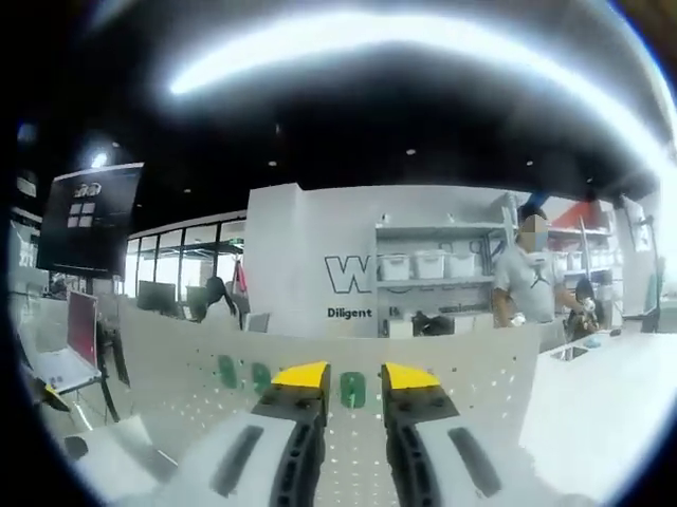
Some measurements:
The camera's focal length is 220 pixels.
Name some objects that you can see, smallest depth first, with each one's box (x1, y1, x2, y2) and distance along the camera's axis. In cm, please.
white perforated partition panel: [121, 304, 549, 506], 22.1 cm
white storage bin: [447, 253, 475, 278], 199.7 cm
white storage bin: [415, 250, 446, 279], 200.8 cm
grey metal shelf: [377, 276, 494, 288], 205.5 cm
white storage bin: [380, 255, 410, 281], 207.4 cm
grey metal shelf: [376, 222, 505, 240], 222.4 cm

